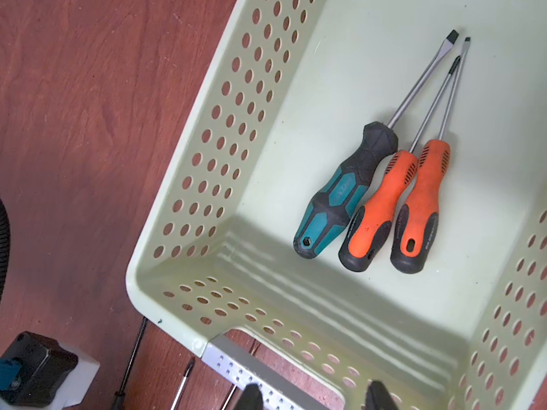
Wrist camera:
the spot at (465, 377) z-depth = 19.2 cm.
the spot at (62, 355) camera range = 24.5 cm.
range to the spot at (108, 203) = 33.4 cm.
